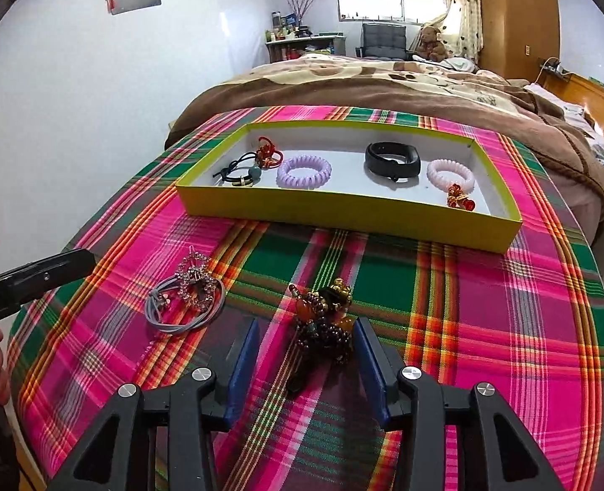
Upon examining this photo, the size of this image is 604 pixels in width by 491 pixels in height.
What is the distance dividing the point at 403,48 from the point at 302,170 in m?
2.74

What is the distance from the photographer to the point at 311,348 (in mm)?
116

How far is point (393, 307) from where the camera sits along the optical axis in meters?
0.14

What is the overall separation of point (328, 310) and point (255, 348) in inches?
1.79

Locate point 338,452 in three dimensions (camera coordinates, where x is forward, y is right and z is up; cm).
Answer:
(8.9, 1.7, -9.3)

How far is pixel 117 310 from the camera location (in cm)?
15.8

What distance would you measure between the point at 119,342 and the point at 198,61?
80.80 inches

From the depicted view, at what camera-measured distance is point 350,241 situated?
0.593 feet

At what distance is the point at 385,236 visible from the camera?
0.18 m

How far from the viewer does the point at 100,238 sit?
0.23 metres

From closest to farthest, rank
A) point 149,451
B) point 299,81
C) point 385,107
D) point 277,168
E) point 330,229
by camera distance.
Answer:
point 149,451
point 330,229
point 277,168
point 385,107
point 299,81

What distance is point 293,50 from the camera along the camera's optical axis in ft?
7.13

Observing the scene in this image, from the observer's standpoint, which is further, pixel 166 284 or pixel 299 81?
pixel 299 81

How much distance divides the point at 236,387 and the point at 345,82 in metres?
0.91

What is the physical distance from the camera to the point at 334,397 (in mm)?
109

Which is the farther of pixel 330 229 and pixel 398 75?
pixel 398 75

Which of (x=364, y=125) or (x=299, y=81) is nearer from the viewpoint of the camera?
(x=364, y=125)

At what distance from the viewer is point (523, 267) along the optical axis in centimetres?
14.4

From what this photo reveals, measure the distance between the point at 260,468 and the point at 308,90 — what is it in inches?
34.59

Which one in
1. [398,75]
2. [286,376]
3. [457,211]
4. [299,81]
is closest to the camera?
[286,376]

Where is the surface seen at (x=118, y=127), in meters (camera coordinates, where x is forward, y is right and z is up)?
(1.084, -1.044, 0.688)

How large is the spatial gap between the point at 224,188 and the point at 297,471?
0.612 feet

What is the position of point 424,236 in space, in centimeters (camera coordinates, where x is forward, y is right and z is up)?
(16.8, 8.6, 0.7)
